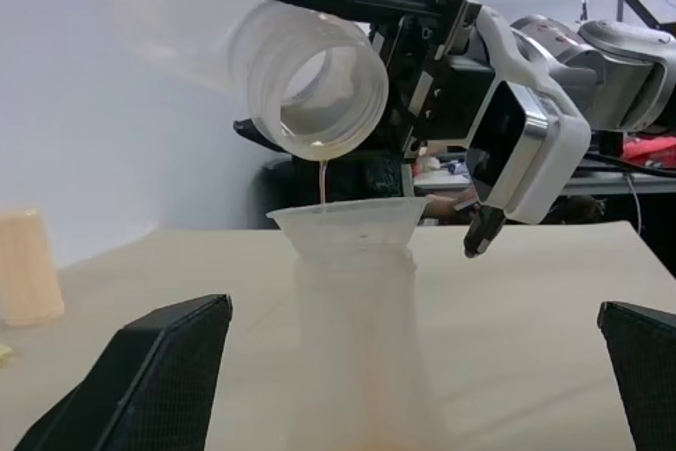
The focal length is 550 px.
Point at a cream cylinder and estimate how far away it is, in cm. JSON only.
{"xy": [14, 237], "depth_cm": 49.7}
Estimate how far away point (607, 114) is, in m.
0.29
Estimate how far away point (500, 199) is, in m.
0.21
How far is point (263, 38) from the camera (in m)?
0.21
